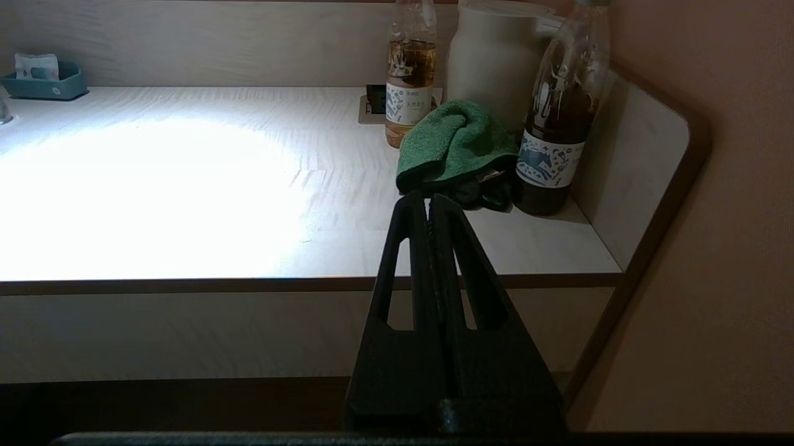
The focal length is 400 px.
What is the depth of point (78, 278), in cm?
36.7
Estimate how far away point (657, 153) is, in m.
0.338
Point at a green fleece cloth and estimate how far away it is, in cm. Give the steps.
Position in the image: (459, 144)
Opposite edges: (399, 160), (502, 127)
Size in the image = √((502 - 399)² + (160 - 127)²) = 108 px
Actual size ≈ 13.6 cm
Depth = focal length × actual size / size in the image = 400 × 13.6 / 108 = 50.4 cm
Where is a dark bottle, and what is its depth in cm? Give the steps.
Position in the image: (574, 64)
Opposite edges: (533, 97), (595, 113)
Size in the image = √((595 - 533)² + (113 - 97)²) = 64 px
Actual size ≈ 6.0 cm
Depth = focal length × actual size / size in the image = 400 × 6.0 / 64 = 37.5 cm
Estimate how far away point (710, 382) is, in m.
0.327
